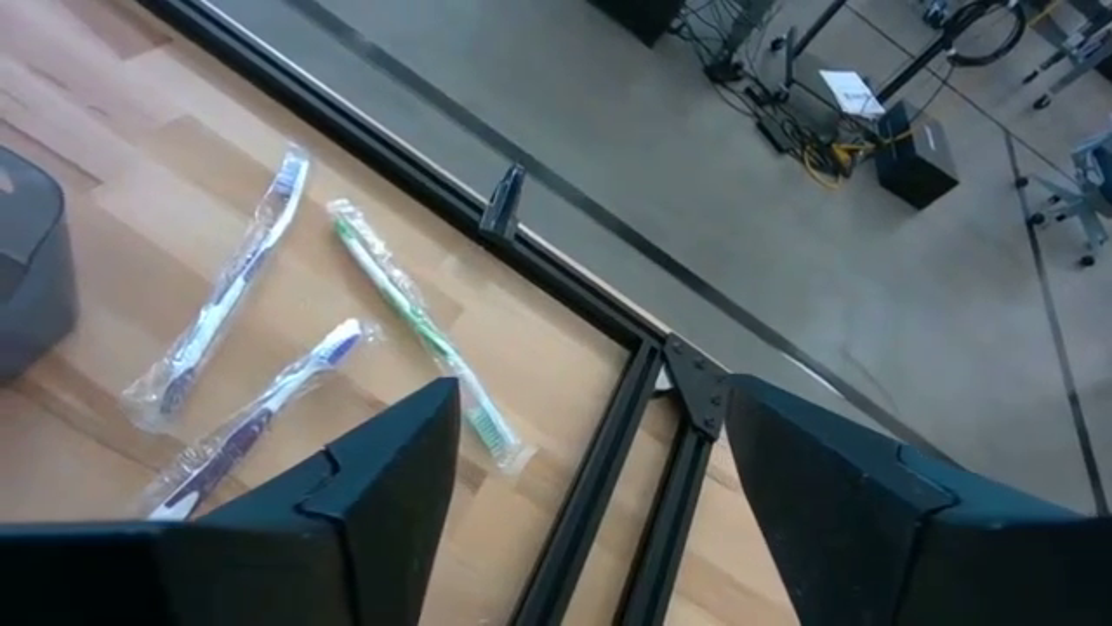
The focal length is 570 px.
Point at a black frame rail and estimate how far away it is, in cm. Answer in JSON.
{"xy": [669, 367], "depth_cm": 40.4}
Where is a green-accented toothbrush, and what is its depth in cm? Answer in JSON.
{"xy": [511, 452], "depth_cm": 33.6}
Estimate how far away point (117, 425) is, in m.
0.27
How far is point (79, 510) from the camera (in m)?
0.24
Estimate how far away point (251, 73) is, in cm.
40.0
